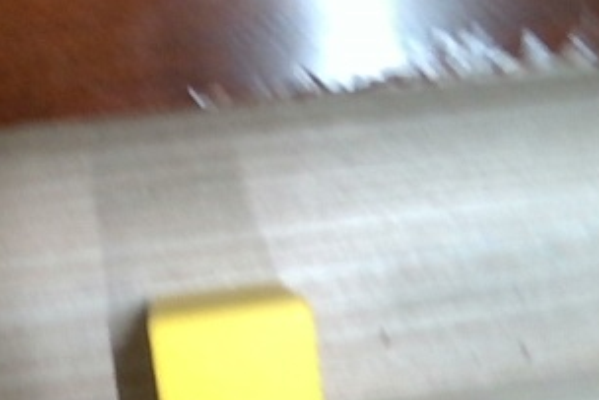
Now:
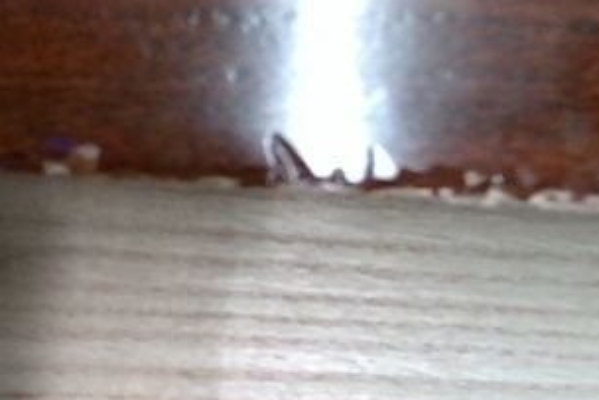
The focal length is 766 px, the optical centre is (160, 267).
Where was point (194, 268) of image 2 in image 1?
[271, 174]
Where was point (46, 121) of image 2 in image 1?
[201, 80]
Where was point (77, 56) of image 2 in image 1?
[210, 49]
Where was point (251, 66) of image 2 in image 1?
[287, 38]
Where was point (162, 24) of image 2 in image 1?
[244, 28]
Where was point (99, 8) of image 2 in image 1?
[216, 27]
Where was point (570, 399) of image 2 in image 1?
[538, 218]
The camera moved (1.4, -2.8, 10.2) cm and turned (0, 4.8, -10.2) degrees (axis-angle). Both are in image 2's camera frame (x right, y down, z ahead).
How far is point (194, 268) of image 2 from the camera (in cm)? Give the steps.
Match in image 1: (271, 174)
Lens distortion: small
With the camera's turn undone = (271, 174) rotated by (0, -4.8, 10.2) degrees = (221, 190)
Parallax in y = 190 − 268 = -78 px
Pixels from centre = 190 − 267 = -77 px
Depth = (focal length × move down − pixels from centre × move ahead) ÷ parallax = (766 × (-2.8) − (-77) × 10.2) ÷ (-78) = (-2144.8 − (-785.4)) ÷ (-78) = -1359.4 ÷ (-78) = 17.4 cm
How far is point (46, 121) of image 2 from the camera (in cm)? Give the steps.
Match in image 1: (201, 80)
Lens distortion: small
With the camera's turn undone = (201, 80) rotated by (0, -4.8, 10.2) degrees = (169, 85)
Parallax in x = 169 − 46 = 123 px
Pixels from centre = 169 − 160 = 9 px
Depth = (focal length × move right − pixels from centre × move ahead) ÷ parallax = (766 × 1.4 − 9 × 10.2) ÷ 123 = (1072.4 − 91.8) ÷ 123 = 980.6 ÷ 123 = 8.0 cm
